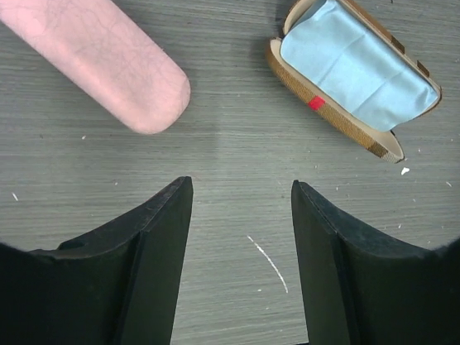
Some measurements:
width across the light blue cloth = 6.4 centimeters
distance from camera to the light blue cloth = 27.5 centimeters
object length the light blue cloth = 13.6 centimeters
